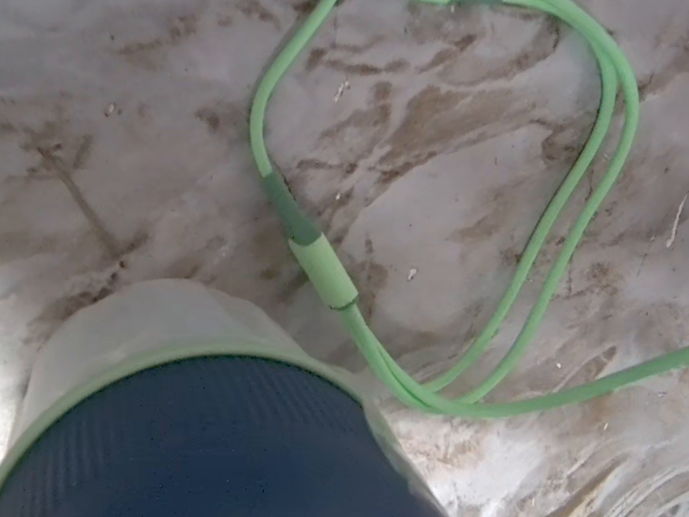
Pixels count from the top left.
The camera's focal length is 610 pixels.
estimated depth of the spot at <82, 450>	3.2 in
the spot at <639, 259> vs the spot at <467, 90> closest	the spot at <467, 90>
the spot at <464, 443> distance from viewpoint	9.0 in
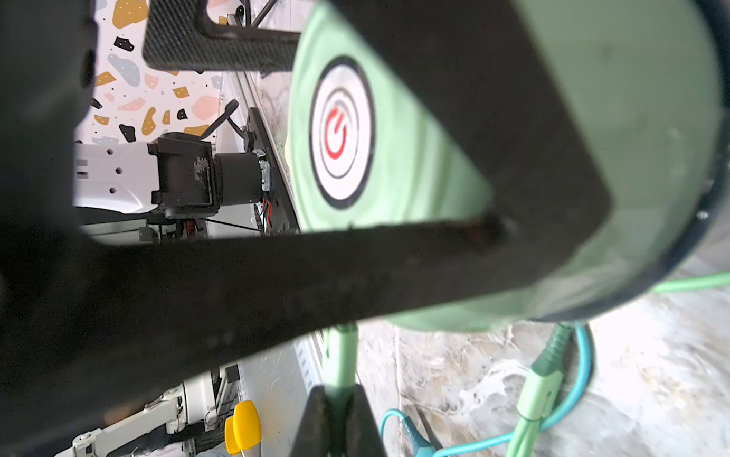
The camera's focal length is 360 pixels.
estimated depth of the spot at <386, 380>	10.9 in
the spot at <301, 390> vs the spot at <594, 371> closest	the spot at <594, 371>
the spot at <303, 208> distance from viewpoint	3.3 in
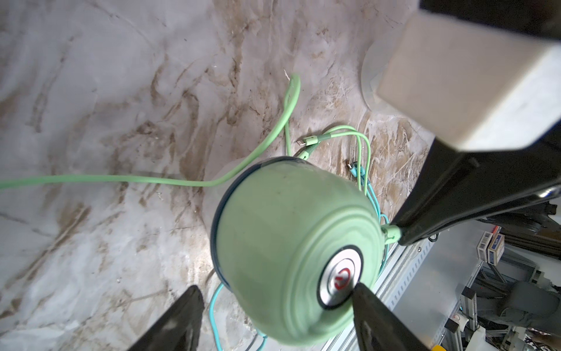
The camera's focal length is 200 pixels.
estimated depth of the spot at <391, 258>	13.6 in
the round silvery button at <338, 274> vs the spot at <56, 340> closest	the round silvery button at <338, 274>
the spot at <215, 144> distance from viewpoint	6.3 in
